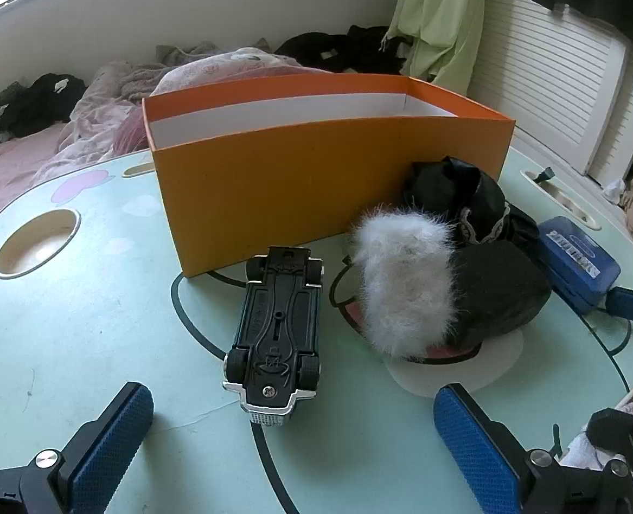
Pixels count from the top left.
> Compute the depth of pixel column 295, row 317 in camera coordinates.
11.6 cm.
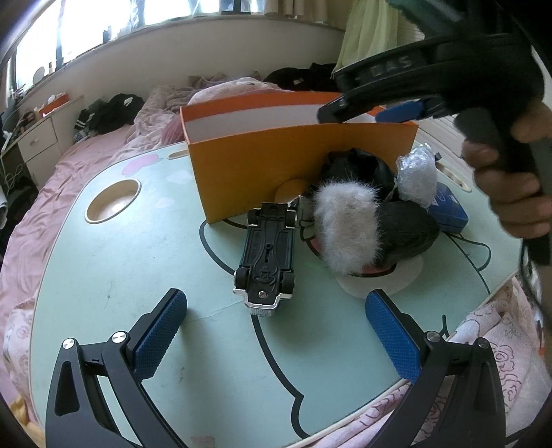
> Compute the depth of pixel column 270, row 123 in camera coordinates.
22.4 cm.
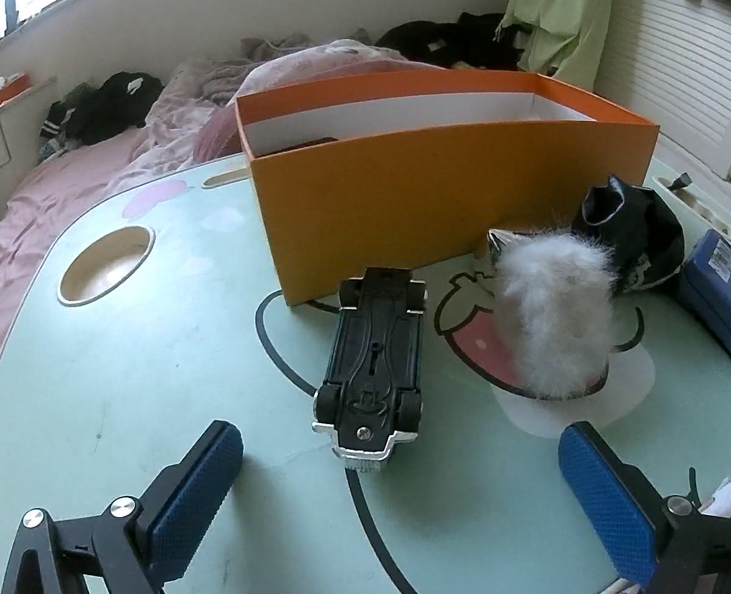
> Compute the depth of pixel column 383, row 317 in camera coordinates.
12.7 cm.
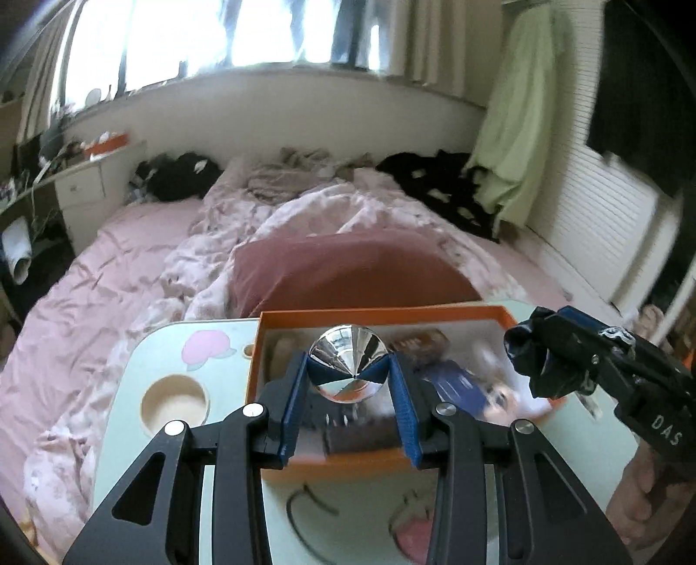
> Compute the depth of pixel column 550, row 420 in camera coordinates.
21.9 cm.
